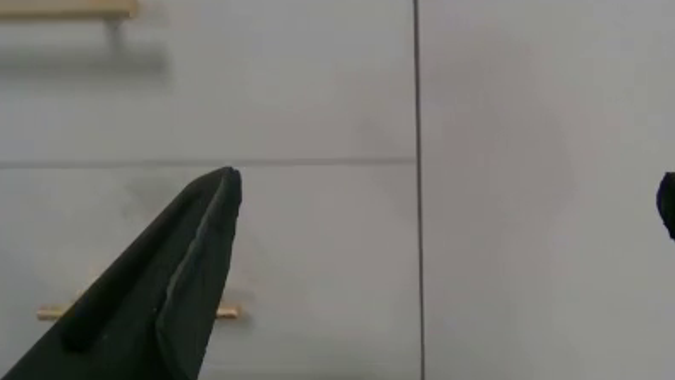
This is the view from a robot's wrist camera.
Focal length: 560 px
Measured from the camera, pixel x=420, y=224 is 0.379 m away.
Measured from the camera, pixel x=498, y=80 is 0.301 m away.
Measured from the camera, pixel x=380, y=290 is 0.430 m away.
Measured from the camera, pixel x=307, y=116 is 0.330 m away.
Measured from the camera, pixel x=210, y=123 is 0.340 m away.
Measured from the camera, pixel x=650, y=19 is 0.267 m away.
